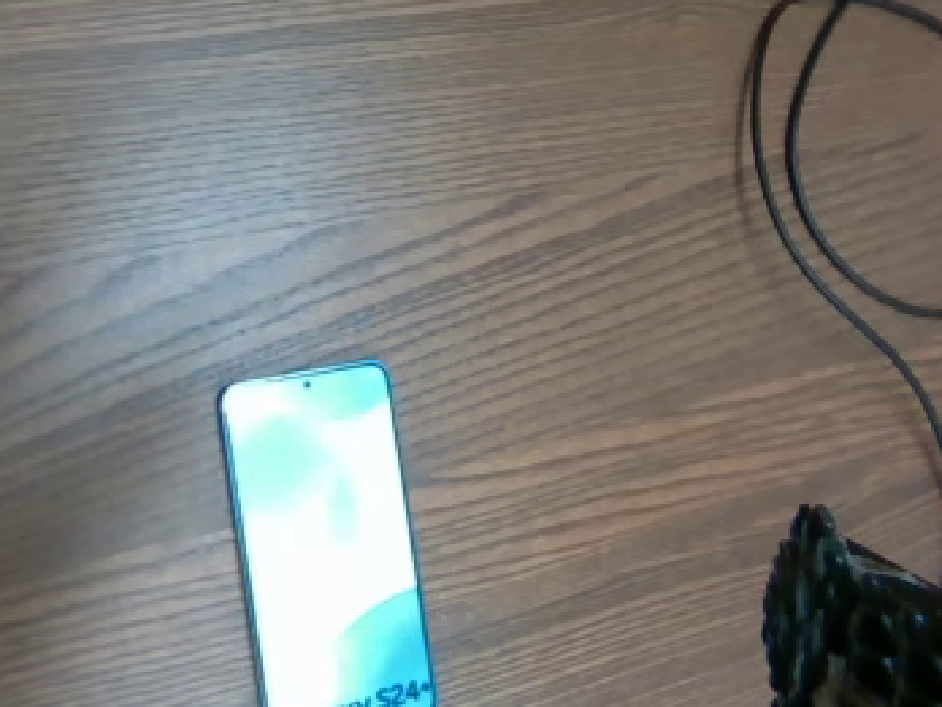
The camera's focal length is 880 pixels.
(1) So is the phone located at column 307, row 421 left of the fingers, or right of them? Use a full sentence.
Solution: To reach the phone located at column 307, row 421, the hand has to go left.
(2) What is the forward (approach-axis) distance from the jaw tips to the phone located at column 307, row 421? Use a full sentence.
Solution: Projected onto the approach axis, the distance from the fingertips to the phone located at column 307, row 421 comes to 23.9 cm.
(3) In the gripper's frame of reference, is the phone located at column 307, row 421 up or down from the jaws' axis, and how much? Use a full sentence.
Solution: The gripper's vertical error to the phone located at column 307, row 421, expressed in its own frame, is 15.7 cm down.
